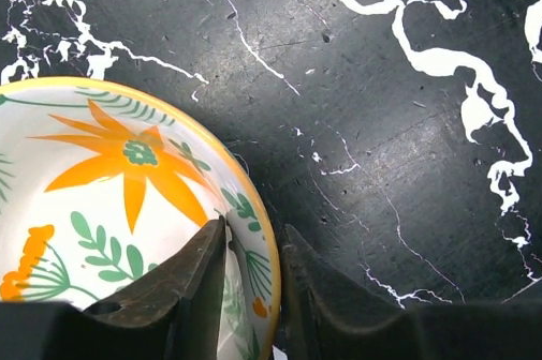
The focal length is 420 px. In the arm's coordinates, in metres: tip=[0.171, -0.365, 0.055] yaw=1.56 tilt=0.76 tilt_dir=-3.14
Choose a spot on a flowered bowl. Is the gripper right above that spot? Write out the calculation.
Flowered bowl: pixel (82, 209)
Going straight down, the gripper lands at: (250, 233)
Offset right in the picture ≈ -0.072 m
Offset up in the picture ≈ 0.003 m
Picture right, in the arm's axes = (cos(yaw), sin(yaw)) = (cos(1.56), sin(1.56)) = (0.011, 1.000)
Picture up, in the arm's axes = (-sin(yaw), cos(yaw)) = (-1.000, 0.011)
Move = offset right × picture right + offset up × picture up = -0.072 × (0.011, 1.000) + 0.003 × (-1.000, 0.011) = (-0.004, -0.072) m
New position = tip + move = (0.171, -0.365) + (-0.004, -0.072) = (0.167, -0.437) m
Distance to move = √((-0.004)² + (-0.072)²) = 0.072 m
Lined up (within 0.02 m)? 0.072 ≥ 0.02, so no
